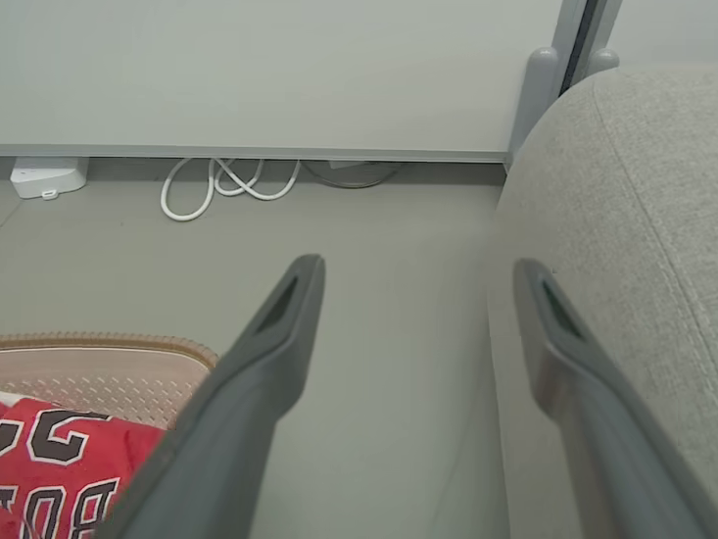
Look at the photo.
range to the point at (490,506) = 448 millimeters
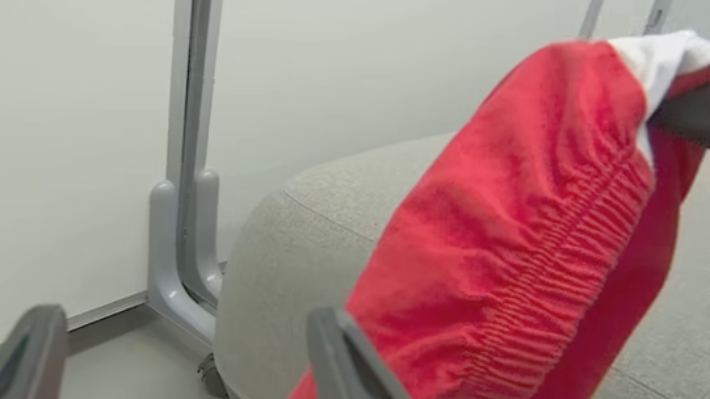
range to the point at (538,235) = 183 millimeters
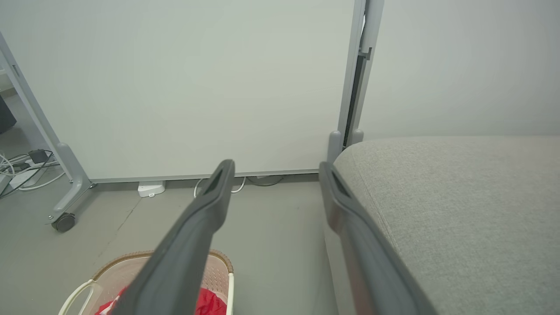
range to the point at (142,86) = 613 millimeters
